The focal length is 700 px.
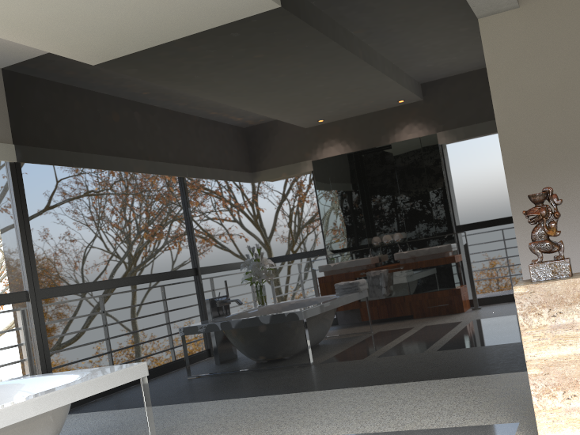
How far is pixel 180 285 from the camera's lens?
5495 mm

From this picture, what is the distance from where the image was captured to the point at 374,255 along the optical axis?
4.85m

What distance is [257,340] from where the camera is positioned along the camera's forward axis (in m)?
5.22

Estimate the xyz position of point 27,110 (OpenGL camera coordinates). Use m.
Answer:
(-2.21, 0.90, -6.10)

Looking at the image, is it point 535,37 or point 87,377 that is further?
point 535,37

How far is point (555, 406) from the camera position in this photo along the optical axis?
2696 millimetres

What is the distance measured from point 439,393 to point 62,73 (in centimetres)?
398

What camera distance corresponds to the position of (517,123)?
4455mm

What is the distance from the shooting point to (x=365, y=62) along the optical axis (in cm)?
487

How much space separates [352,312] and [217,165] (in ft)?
4.95

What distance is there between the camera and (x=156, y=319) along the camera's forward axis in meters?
5.59

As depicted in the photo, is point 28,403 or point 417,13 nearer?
point 28,403

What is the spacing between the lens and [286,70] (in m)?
5.12

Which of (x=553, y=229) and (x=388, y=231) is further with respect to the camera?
(x=388, y=231)

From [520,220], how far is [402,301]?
0.96 meters

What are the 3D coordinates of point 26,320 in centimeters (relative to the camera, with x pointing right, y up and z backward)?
(-364, -143, -991)

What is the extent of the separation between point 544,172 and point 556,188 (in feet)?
0.41

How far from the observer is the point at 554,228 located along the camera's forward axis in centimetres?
282

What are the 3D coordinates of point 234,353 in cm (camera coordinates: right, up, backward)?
(-42, -103, -530)

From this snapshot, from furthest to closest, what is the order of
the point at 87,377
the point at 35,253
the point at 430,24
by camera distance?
the point at 35,253 → the point at 430,24 → the point at 87,377

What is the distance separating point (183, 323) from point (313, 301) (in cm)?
111

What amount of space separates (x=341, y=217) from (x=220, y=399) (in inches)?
66.8

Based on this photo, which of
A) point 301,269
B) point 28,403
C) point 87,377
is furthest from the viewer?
point 301,269
